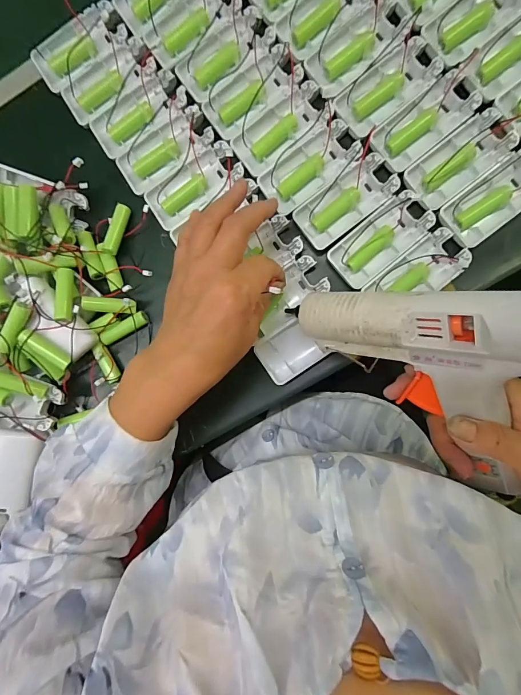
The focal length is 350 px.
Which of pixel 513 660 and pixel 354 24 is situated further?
pixel 354 24

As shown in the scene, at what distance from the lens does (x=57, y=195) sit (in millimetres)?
342

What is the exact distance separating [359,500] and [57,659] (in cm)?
19.6

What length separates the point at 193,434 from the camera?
1.164 ft

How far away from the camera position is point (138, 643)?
0.639ft

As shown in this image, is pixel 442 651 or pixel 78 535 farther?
pixel 78 535

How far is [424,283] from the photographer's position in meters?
0.323

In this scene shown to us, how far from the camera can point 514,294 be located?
189 mm

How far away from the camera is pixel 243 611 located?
0.586 feet

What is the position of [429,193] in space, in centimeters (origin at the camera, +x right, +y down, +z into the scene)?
(15.3, -14.0, 31.8)

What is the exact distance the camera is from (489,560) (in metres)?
0.194

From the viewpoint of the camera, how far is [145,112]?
338 mm

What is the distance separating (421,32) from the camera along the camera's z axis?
1.008ft

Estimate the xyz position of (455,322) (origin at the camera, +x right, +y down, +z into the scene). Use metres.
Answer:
(0.121, -0.015, 0.218)

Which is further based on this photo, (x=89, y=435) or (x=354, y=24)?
(x=354, y=24)

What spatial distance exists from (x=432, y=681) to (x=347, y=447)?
228 mm

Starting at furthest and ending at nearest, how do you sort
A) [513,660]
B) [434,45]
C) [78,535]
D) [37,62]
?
1. [37,62]
2. [434,45]
3. [78,535]
4. [513,660]

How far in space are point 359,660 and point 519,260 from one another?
1.077ft

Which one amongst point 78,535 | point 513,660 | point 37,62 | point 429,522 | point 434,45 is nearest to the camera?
point 513,660

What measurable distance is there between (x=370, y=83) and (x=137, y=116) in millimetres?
221

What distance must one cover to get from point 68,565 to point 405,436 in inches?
13.11

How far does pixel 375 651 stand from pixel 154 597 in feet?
0.432

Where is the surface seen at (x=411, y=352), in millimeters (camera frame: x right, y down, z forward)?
(106, 4, 247)
